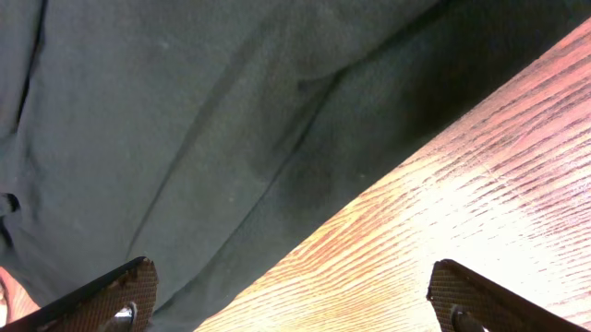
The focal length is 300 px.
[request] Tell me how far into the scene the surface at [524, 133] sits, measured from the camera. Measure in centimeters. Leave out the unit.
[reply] 12.4
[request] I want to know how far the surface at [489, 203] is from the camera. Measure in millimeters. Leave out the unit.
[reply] 141
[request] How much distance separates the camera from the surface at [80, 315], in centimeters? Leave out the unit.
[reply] 6.3
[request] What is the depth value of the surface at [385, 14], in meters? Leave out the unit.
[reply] 0.124
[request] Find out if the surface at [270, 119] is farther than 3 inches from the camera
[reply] yes
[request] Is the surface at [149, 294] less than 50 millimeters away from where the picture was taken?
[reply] no
